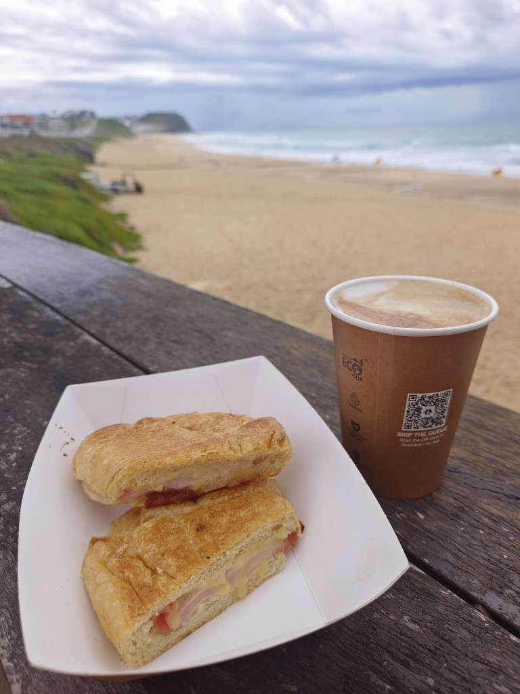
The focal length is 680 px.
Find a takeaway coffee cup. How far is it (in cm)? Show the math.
Position in the image: (404, 375)
Edges: (392, 497), (412, 277)
Size in the image = √((412 − 392)² + (497 − 277)²) = 221 px
True size ≈ 11.7 cm
Depth = focal length × true size ÷ size in the image = 680 × 11.7 ÷ 221 = 36.0 cm
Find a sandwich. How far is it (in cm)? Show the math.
Position in the image: (179, 456)
Edges: (75, 470), (289, 441)
Size in the image = √((289 − 75)² + (470 − 441)²) = 216 px
True size ≈ 10.6 cm
Depth = focal length × true size ÷ size in the image = 680 × 10.6 ÷ 216 = 33.4 cm
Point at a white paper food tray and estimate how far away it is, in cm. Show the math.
Position in the image: (254, 620)
Edges: (22, 540), (379, 509)
Size in the image = √((379 − 22)² + (540 − 509)²) = 358 px
True size ≈ 16.7 cm
Depth = focal length × true size ÷ size in the image = 680 × 16.7 ÷ 358 = 31.7 cm
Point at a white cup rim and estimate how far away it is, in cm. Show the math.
Position in the image: (412, 330)
Edges: (325, 302), (497, 312)
Size in the image = √((497 − 325)² + (312 − 302)²) = 172 px
True size ≈ 8.6 cm
Depth = focal length × true size ÷ size in the image = 680 × 8.6 ÷ 172 = 34.0 cm
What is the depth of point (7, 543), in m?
0.343
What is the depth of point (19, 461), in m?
0.408
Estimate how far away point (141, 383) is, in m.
0.417
